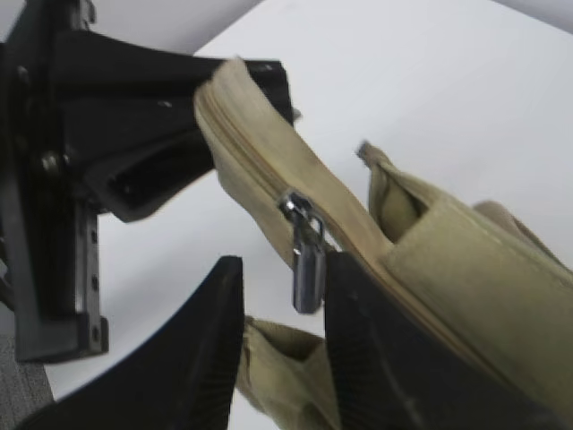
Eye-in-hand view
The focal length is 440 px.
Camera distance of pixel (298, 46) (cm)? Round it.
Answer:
The depth is 50 cm.
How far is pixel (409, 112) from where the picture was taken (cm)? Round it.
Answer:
Depth: 41 cm.
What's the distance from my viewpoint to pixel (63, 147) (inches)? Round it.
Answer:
6 in.
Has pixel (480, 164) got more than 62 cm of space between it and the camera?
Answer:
No.
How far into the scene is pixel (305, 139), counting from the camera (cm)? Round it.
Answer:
The depth is 43 cm.
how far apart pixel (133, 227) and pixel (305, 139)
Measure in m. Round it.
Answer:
Estimated: 0.20 m.
